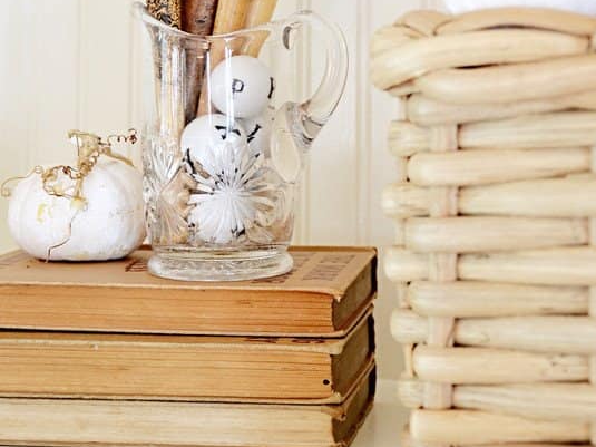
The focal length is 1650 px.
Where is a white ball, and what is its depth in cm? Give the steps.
Location: (211, 136)
Edge pixels: (181, 146), (245, 125)
Apparent span = sqrt((245 - 181)**2 + (146 - 125)**2) = 67 px
Physical span ~ 3.6 cm
Depth = focal length * physical span / apparent span = 1650 * 3.6 / 67 = 88.7 cm
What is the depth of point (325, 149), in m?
1.034
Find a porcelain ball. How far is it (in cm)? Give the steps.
Location: (241, 86)
Edge pixels: (211, 91), (273, 81)
Apparent span = sqrt((273 - 211)**2 + (91 - 81)**2) = 63 px
Physical span ~ 3.3 cm
Depth = focal length * physical span / apparent span = 1650 * 3.3 / 63 = 86.4 cm
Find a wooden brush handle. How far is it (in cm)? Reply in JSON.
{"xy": [197, 20], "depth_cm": 90.6}
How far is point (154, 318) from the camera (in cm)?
82.7
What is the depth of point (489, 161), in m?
0.682
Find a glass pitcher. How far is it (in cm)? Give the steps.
Location: (228, 143)
Edge pixels: (199, 279), (255, 27)
Apparent span = sqrt((255 - 199)**2 + (279 - 27)**2) = 258 px
Physical span ~ 13.6 cm
Depth = focal length * physical span / apparent span = 1650 * 13.6 / 258 = 87.0 cm
